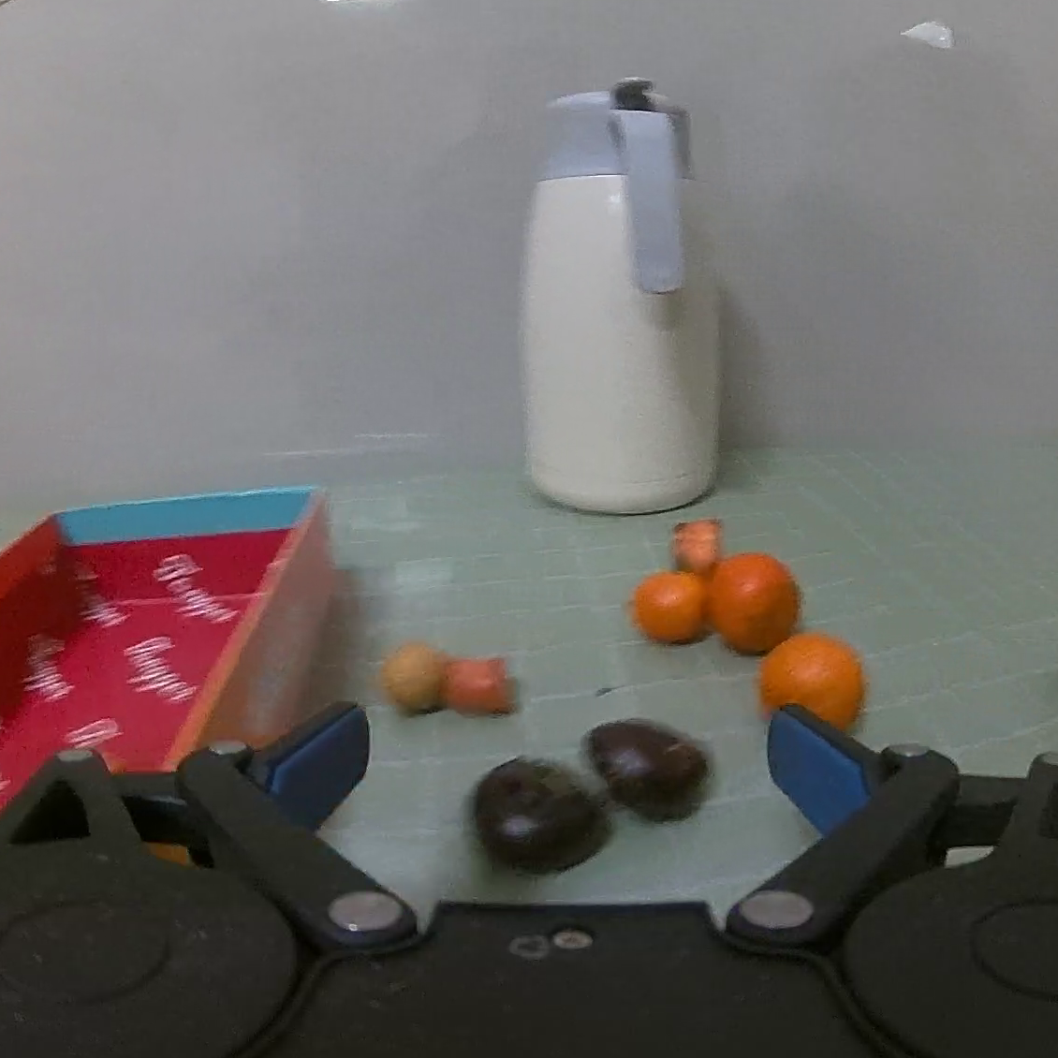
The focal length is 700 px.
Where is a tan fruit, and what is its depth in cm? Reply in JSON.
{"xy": [414, 677], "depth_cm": 25.1}
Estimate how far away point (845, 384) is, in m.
0.579
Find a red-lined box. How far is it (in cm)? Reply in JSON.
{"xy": [77, 652], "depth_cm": 28.5}
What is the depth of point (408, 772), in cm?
22.9
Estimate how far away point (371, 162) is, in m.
0.474
